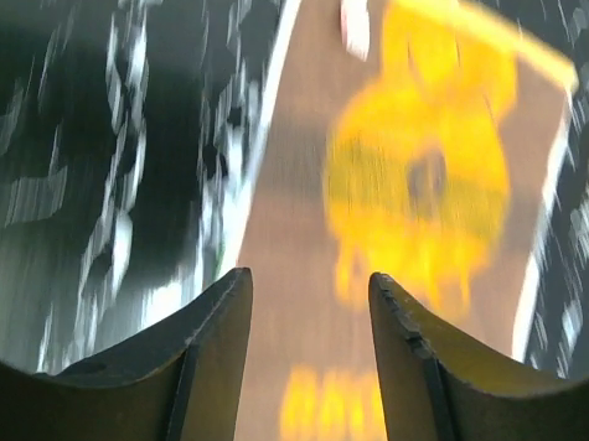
farther from lens, the spot at x=497, y=383 or the spot at x=306, y=266 - the spot at x=306, y=266
the spot at x=575, y=245 depth - 0.399 meters
the spot at x=552, y=348 range from camera - 0.394 meters
